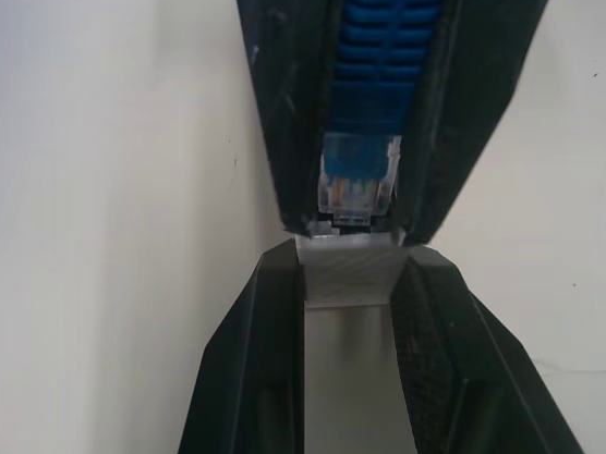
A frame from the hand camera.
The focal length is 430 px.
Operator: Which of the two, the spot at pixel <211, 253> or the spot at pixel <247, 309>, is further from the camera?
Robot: The spot at pixel <211, 253> sits farther back.
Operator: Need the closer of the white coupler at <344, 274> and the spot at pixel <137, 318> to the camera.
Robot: the white coupler at <344, 274>
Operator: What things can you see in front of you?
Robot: Black gripper jaws, a blue piece with a clear plug, and a small white block
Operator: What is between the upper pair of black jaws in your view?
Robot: A blue piece with a clear plastic plug at its end is between the upper black jaws.
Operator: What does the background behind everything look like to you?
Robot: It is a plain, pale whitish surface with a few small dark specks.
